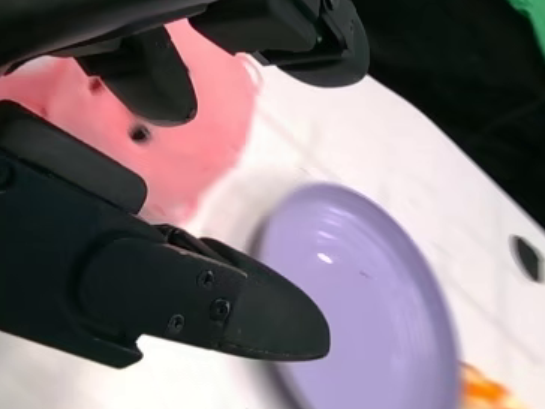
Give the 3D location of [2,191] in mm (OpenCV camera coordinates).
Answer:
(-38, -2, 83)

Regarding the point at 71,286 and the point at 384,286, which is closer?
the point at 71,286

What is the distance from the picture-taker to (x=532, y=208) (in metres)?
1.022

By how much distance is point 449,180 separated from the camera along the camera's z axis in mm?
652

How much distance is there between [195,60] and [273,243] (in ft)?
0.500

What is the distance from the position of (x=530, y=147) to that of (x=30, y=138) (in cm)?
98.3

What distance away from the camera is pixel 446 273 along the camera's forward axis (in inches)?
22.13

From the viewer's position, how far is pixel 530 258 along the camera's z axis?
0.692m

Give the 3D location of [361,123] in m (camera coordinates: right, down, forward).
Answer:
(0.087, -0.080, 0.583)

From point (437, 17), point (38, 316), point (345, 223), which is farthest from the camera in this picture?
point (437, 17)

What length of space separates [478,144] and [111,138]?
0.811m

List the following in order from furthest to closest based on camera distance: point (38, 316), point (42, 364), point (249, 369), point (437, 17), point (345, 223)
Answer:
1. point (437, 17)
2. point (345, 223)
3. point (249, 369)
4. point (42, 364)
5. point (38, 316)

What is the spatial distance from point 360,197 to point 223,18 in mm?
369

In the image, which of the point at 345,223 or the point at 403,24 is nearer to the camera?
the point at 345,223

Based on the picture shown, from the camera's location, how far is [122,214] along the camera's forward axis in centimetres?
9.8

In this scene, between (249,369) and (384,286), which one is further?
(384,286)

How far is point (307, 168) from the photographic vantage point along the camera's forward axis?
19.31 inches

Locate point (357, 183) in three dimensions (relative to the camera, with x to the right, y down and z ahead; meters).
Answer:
(0.074, -0.020, 0.529)

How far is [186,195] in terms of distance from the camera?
320 mm

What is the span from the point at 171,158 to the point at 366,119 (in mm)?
330

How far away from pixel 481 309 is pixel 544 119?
481 mm

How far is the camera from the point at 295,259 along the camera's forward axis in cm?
42.2

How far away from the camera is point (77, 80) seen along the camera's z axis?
27.6cm
